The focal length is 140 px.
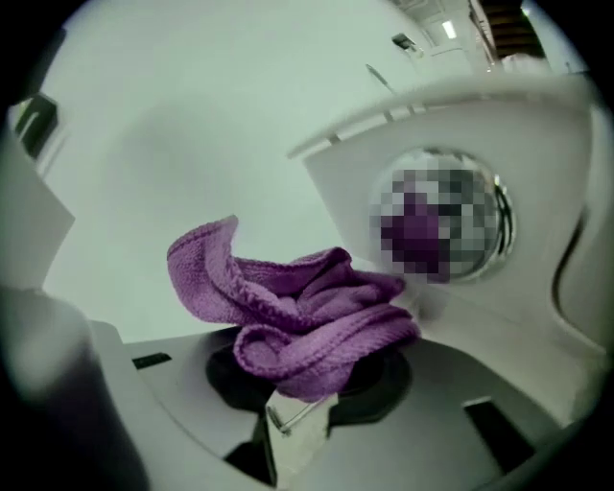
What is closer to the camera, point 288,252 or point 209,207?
point 209,207

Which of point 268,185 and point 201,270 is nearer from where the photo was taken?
point 201,270

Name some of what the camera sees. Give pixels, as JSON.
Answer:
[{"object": "bunched cloth", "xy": [297, 306]}]

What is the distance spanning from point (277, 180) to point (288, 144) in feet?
0.31

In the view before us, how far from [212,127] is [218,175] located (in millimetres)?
108

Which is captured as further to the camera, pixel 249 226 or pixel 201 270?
pixel 249 226

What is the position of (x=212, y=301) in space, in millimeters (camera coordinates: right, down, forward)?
(-51, 30, 64)

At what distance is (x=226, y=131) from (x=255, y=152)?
0.08m

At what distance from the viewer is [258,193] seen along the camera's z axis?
29.9 centimetres

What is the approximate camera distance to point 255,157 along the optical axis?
0.909ft

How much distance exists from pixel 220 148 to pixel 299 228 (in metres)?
0.26

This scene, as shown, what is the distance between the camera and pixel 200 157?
22.3 centimetres

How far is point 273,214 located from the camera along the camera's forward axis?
0.33m

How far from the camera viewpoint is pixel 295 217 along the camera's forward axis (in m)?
0.35

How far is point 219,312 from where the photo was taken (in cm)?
6.5

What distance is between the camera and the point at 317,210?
0.38 m

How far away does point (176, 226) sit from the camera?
0.755 ft

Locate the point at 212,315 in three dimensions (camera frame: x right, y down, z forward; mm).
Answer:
(-52, 38, 64)
